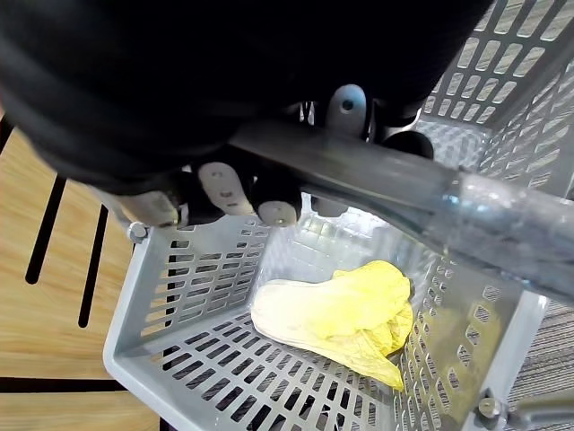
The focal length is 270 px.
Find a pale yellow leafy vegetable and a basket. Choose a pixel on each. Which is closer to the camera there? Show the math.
Pale yellow leafy vegetable: at (352, 319), depth ≈ 31.5 cm
Basket: at (186, 349), depth ≈ 27.6 cm
Compare the depths: 27.6 < 31.5
Closer to the camera: basket
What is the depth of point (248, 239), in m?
0.34
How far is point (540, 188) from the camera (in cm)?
15.3
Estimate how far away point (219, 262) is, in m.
0.31
